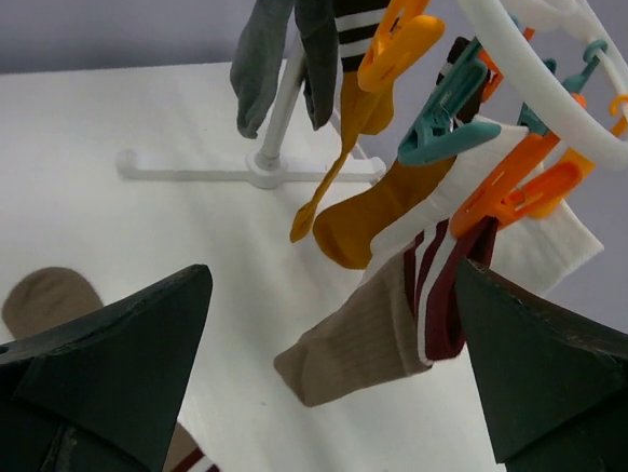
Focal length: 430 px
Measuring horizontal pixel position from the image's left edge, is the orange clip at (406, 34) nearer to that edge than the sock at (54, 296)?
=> no
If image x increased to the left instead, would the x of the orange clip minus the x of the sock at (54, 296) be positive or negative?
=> negative
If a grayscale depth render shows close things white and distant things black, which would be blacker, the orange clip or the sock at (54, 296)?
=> the sock
